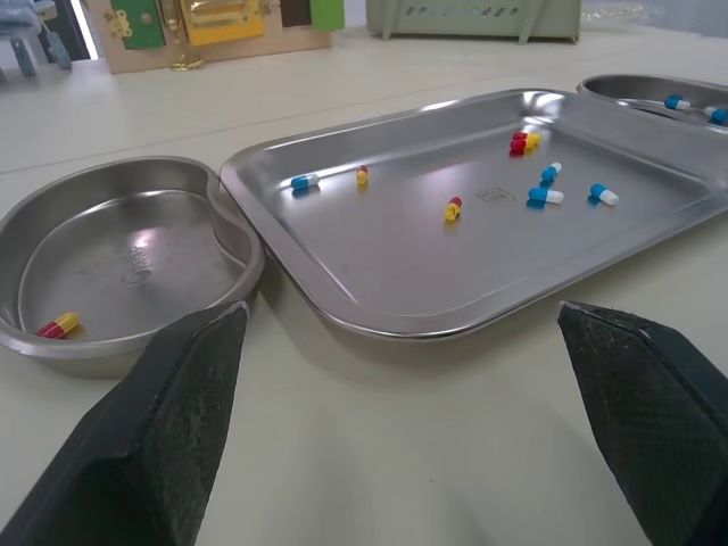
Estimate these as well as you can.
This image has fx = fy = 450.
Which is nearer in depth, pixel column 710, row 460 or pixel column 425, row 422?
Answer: pixel column 710, row 460
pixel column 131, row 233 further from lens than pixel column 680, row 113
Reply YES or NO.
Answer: NO
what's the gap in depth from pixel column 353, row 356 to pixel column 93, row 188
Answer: ~3.9 inches
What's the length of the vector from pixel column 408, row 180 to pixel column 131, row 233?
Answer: ~7.0 inches
